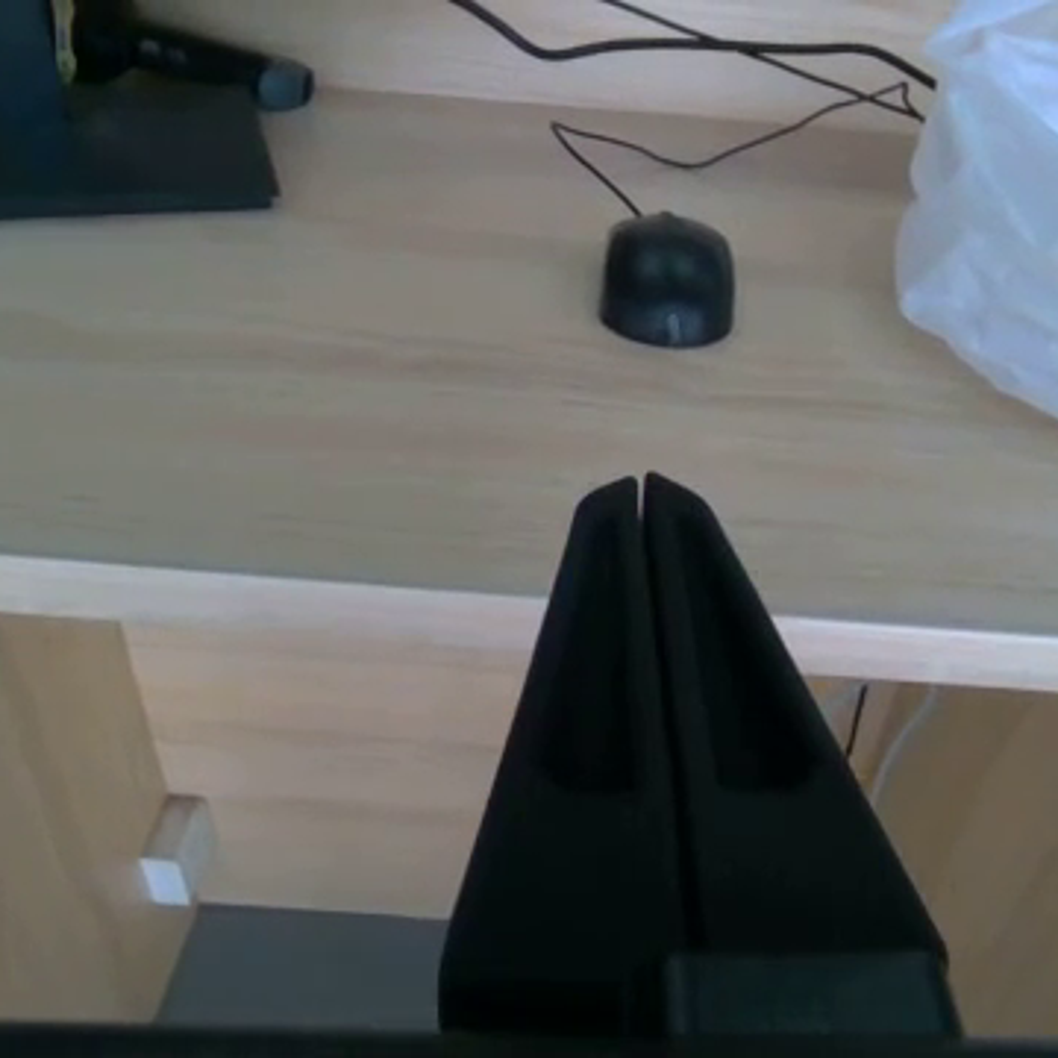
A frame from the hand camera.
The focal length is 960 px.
How wide is the mouse near <668, 304> from the gripper's point of view, in centimetres?

Roughly 5.0 centimeters

Give me the depth of the mouse near <668, 304>. Measure in centimetres.

Roughly 35.9 centimeters

